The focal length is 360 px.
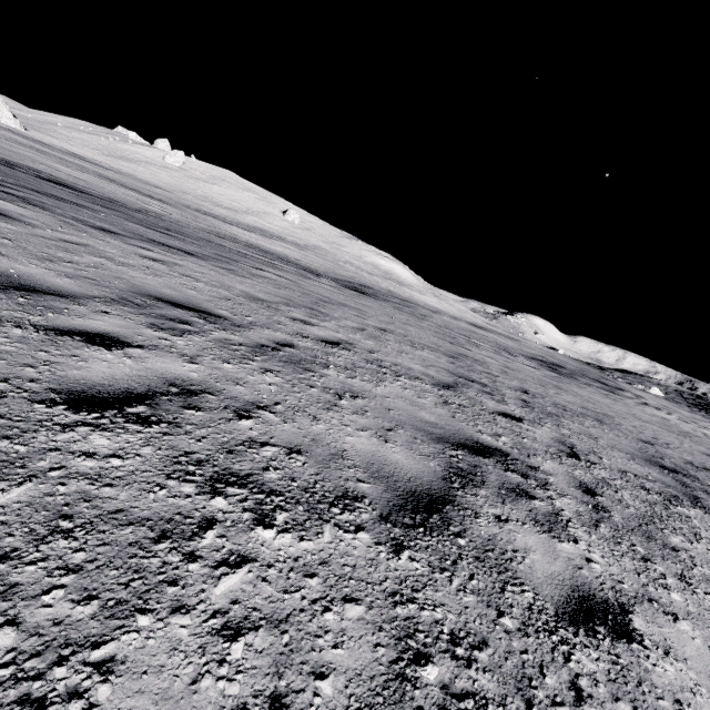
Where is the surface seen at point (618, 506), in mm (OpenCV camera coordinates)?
(2951, 1696, 3977)

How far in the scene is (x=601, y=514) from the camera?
3.59 metres

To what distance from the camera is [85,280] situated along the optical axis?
4324mm

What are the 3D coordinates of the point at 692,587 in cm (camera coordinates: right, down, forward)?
(274, 189, 288)

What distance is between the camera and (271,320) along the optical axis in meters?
6.04

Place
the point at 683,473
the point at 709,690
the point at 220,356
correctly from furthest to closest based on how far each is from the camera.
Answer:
the point at 683,473 > the point at 220,356 > the point at 709,690

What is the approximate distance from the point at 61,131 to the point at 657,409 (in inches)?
3487

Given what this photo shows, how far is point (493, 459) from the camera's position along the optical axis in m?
3.86

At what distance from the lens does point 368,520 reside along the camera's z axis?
7.00 feet

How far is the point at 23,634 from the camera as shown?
3.47 ft

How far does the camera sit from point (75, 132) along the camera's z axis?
64.0 m

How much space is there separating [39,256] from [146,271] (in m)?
1.55

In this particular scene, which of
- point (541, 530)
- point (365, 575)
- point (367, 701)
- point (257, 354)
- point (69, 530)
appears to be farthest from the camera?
point (257, 354)

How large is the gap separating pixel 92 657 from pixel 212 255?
37.8 feet

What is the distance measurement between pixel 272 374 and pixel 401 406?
1.62 meters

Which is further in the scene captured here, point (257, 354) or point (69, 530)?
point (257, 354)

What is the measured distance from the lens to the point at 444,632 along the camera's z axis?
5.28 ft

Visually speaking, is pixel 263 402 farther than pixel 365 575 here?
Yes

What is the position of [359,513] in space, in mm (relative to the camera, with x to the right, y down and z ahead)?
(31, 967, 2172)

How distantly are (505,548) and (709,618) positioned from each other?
64.6 inches

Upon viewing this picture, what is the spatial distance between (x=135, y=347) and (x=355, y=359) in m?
3.20

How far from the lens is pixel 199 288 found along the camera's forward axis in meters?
6.18

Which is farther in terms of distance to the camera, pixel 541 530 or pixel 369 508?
pixel 541 530
